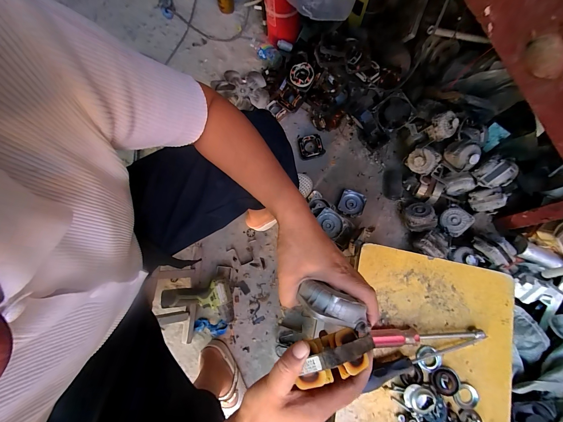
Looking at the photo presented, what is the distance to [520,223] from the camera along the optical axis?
69.4 centimetres

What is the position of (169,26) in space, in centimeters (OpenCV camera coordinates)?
(-45.6, -75.2, 101.8)

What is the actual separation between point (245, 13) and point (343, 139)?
0.67 metres

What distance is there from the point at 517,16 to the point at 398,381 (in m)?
0.50

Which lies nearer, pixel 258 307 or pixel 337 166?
pixel 258 307

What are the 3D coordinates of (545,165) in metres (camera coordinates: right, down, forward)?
(0.779, -0.133, 0.738)

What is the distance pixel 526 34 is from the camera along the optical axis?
0.30 metres

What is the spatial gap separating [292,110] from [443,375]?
80.4 centimetres

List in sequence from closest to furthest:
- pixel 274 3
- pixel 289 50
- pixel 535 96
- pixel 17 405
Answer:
1. pixel 17 405
2. pixel 535 96
3. pixel 274 3
4. pixel 289 50

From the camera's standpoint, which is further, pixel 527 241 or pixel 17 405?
pixel 527 241

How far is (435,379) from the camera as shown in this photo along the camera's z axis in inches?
13.73

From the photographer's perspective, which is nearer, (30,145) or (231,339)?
(30,145)

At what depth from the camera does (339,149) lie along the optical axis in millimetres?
914

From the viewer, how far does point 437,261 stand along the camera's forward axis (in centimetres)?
38.6

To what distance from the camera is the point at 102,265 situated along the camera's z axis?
10.31 inches

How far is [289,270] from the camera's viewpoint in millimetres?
274

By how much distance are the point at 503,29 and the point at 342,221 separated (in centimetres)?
49.0

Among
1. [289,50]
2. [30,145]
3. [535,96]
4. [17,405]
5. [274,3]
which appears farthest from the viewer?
[289,50]

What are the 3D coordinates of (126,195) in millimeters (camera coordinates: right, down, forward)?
(-191, -20, 309)

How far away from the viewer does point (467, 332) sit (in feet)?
1.17

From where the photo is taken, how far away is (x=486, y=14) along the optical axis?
34.9 centimetres

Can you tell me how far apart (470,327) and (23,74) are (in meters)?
0.53

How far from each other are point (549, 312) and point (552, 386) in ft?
0.59
